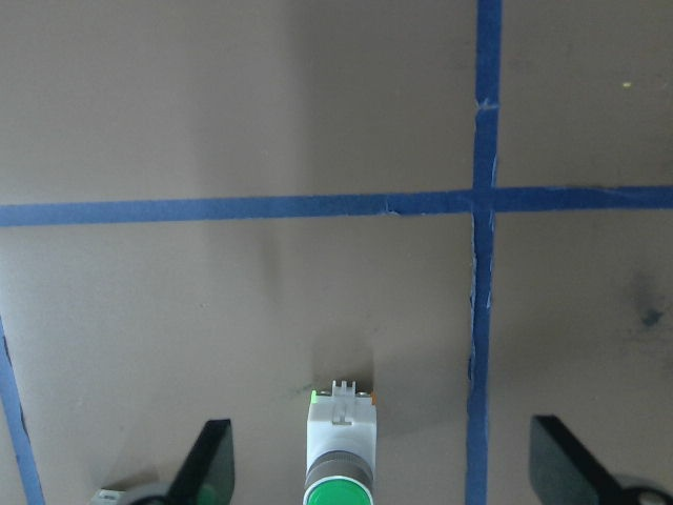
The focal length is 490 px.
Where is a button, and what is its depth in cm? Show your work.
Position in the image: (339, 447)
Opposite edges: (307, 441), (375, 445)
Apparent span = sqrt((375 - 307)^2 + (445 - 441)^2) = 68 px
Real span: about 2.9 cm
Depth = focal length * real span / apparent span = 490 * 2.9 / 68 = 20.9 cm
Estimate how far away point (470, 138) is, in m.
0.208
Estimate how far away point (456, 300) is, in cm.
22.6
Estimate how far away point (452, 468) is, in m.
0.248
